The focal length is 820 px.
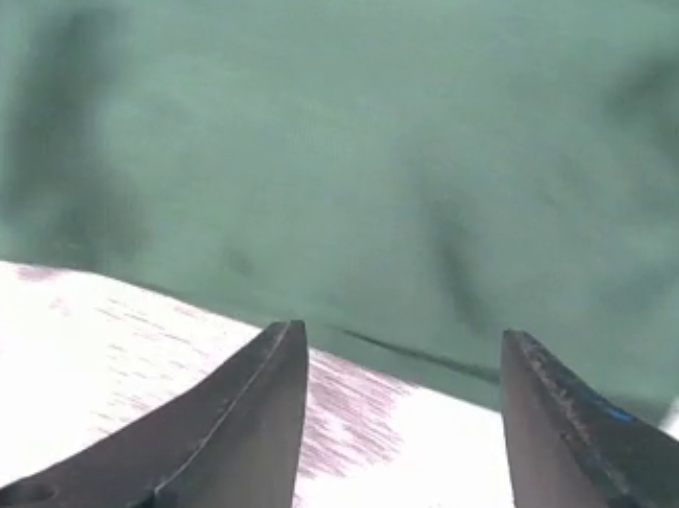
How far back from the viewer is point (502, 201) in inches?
9.28

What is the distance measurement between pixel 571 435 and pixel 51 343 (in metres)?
0.208

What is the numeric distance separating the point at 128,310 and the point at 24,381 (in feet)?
0.142

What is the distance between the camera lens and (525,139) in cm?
23.0

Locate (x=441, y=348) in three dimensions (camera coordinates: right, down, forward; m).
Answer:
(0.031, 0.029, 0.248)

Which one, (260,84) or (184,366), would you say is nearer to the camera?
(260,84)

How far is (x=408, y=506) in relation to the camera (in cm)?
26.3

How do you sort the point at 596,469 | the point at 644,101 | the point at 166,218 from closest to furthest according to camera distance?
the point at 596,469, the point at 644,101, the point at 166,218

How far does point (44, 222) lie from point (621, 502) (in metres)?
0.218

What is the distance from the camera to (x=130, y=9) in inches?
9.30

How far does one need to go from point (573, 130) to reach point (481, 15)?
0.041 metres

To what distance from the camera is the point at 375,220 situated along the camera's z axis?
0.242m

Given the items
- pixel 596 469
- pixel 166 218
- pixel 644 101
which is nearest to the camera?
pixel 596 469

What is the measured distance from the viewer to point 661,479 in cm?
7.7

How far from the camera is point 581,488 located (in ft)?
0.262

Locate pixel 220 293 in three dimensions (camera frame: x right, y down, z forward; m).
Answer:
(-0.036, 0.012, 0.253)

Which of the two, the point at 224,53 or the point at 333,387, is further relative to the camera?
the point at 333,387

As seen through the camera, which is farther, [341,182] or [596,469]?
[341,182]

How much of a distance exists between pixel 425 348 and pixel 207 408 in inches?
6.00

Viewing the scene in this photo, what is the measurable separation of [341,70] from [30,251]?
0.362 feet

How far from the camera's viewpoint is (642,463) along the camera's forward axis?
8.3 centimetres

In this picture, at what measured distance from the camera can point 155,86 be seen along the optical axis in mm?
240

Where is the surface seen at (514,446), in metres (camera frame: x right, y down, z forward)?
(0.027, 0.030, 0.126)
